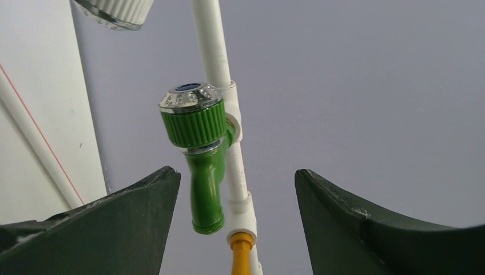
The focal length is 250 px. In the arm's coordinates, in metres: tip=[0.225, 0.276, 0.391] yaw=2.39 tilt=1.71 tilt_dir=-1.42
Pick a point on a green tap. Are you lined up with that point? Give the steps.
Green tap: pixel (199, 128)
Going straight down, the gripper lands at: (205, 171)
Offset right in the image ≈ -0.026 m
Offset up in the image ≈ -0.008 m (measured in the arm's xy plane; from this camera angle, the point appears above the landing spot)
Image right, in the arm's axes = (cos(yaw), sin(yaw)) = (cos(2.39), sin(2.39)) = (-0.731, 0.683)
Image up, in the arm's axes = (-sin(yaw), cos(yaw)) = (-0.683, -0.731)
Move = offset right × image right + offset up × image up = -0.026 × (-0.731, 0.683) + (-0.008) × (-0.683, -0.731) = (0.024, -0.012) m
Target = tip + move = (0.225, 0.276) + (0.024, -0.012) = (0.249, 0.264) m
Length of the move = √(0.024² + (-0.012)²) = 0.027 m
Lined up (within 0.02 m)? 0.027 ≥ 0.02, so no
